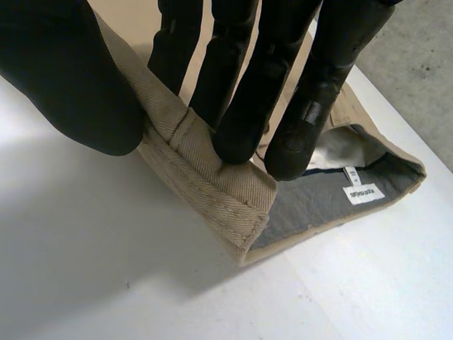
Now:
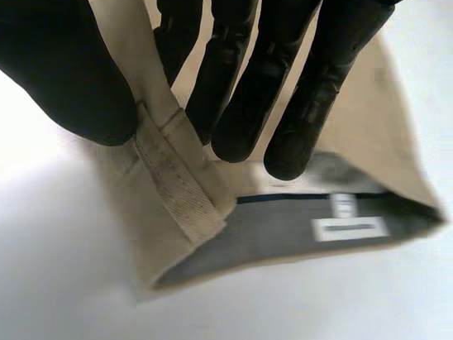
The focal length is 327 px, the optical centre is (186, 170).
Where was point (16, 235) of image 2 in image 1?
out of view
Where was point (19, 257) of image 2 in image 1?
out of view
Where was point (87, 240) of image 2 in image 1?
out of view
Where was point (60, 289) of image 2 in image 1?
out of view
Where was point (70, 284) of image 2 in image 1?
out of view
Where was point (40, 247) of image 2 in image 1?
out of view
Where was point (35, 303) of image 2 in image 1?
out of view
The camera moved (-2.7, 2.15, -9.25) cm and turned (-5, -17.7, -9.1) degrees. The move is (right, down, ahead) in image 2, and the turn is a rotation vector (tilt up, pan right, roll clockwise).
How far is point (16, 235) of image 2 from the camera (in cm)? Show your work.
In image 1: out of view, so can't triangulate
Depth by eye ≈ 21.7 cm
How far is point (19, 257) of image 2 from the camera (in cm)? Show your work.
In image 1: out of view, so can't triangulate
Depth by eye ≈ 21.4 cm
